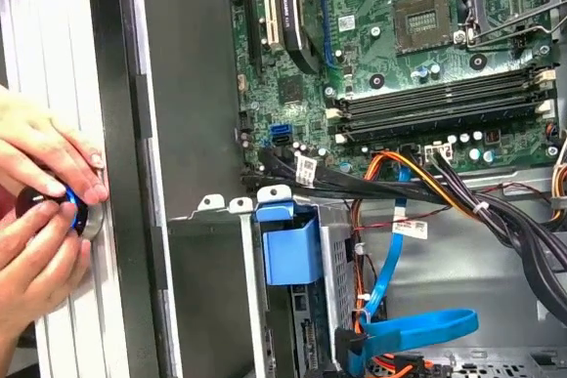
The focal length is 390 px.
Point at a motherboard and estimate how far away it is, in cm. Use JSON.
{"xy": [344, 80], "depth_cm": 31.5}
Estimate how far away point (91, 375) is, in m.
0.425
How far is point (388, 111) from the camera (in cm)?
29.8
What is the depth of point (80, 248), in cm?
39.0
